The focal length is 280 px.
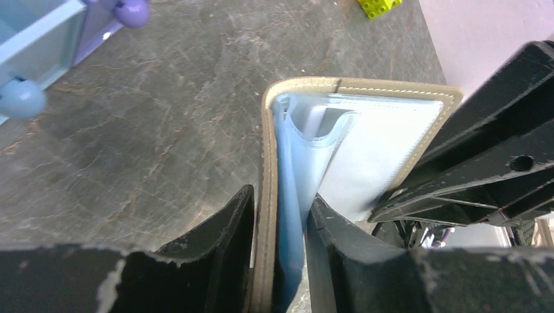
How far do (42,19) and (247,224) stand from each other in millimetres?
107

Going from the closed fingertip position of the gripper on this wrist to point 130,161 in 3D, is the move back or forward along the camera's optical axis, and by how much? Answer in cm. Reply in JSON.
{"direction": "forward", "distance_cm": 3.8}

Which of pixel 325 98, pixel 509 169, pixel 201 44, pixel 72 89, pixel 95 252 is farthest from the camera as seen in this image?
pixel 201 44

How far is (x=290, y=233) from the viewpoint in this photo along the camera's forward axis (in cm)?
9.2

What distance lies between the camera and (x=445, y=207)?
18.4cm

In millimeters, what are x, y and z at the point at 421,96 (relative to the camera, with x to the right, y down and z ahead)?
(55, -24, 110)

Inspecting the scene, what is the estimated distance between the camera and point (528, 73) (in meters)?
0.143

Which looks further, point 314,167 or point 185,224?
point 185,224

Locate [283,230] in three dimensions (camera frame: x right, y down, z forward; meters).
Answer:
(0.001, 0.024, 0.092)

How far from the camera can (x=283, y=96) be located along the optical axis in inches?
4.15

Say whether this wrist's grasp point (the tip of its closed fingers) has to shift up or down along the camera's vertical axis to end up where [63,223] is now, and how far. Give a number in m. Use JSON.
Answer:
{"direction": "down", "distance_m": 0.020}

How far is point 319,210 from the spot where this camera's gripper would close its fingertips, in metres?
0.047

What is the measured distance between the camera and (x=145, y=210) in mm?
190

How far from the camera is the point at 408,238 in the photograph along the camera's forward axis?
0.404 metres

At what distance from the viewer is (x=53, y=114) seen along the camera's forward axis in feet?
0.535

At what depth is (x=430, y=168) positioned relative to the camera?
0.174 m

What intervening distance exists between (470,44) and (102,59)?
63.6 cm

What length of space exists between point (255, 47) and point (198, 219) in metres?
0.163

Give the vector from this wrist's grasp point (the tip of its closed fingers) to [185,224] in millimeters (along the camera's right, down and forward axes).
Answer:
(-69, 31, 58)

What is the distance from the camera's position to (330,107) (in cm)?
10.8

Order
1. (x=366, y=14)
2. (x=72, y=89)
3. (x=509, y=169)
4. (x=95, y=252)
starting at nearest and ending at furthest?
1. (x=95, y=252)
2. (x=509, y=169)
3. (x=72, y=89)
4. (x=366, y=14)

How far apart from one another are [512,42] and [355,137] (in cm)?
59.2

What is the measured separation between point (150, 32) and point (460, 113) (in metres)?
0.213

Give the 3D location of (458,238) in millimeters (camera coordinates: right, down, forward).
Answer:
(340, 157, 538)

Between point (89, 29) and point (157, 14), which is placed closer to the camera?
point (89, 29)

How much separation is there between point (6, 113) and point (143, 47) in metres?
0.099

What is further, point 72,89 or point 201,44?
point 201,44
